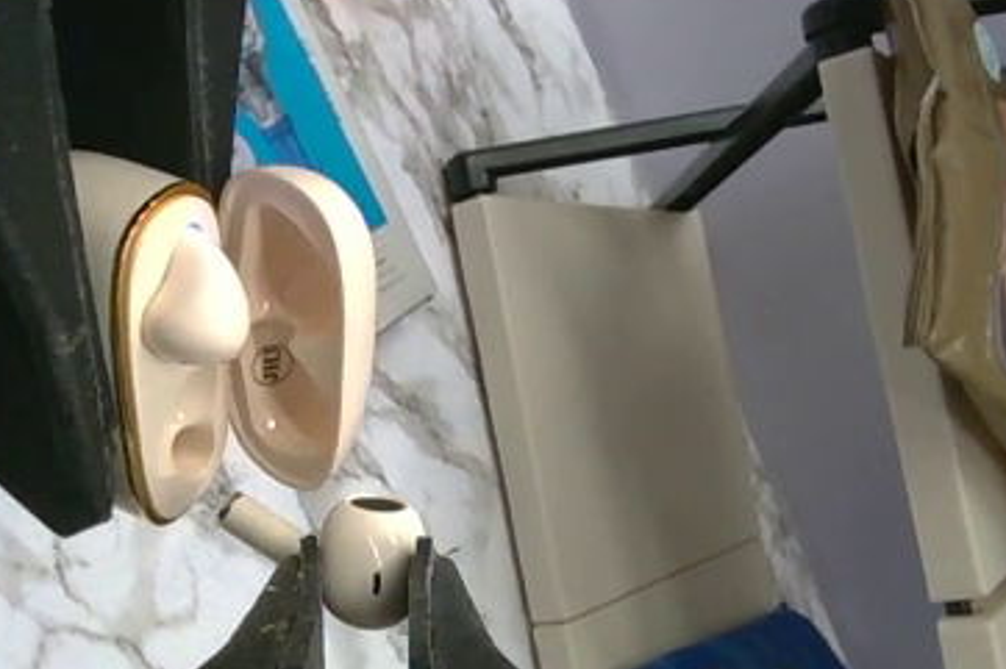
The direct distance between the charging case at column 293, row 237 and the earbud at column 195, row 320 works out to 0.7 inches.
The breadth of the earbud at column 195, row 320 is about 0.5 inches.
The charging case at column 293, row 237 lies at roughly 5.7 inches from the camera.
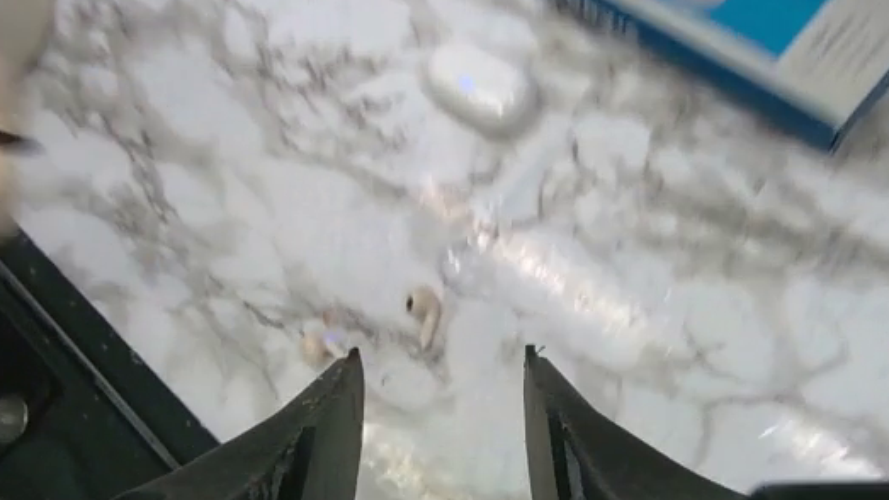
The breadth of the cream charging case at column 490, row 92 is about 1.4 inches.
The cream charging case at column 490, row 92 lies at roughly 13.7 inches from the camera.
